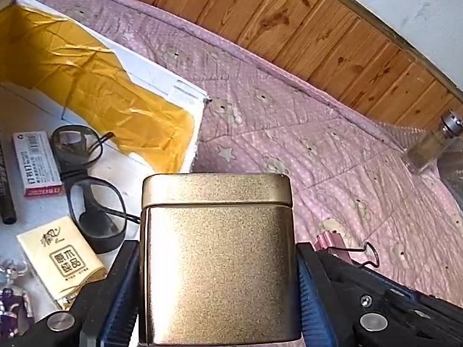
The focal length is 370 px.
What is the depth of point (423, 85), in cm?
79.7
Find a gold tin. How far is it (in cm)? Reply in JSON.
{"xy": [217, 258], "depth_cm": 10.3}
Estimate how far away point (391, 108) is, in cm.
84.6
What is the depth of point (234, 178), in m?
0.113
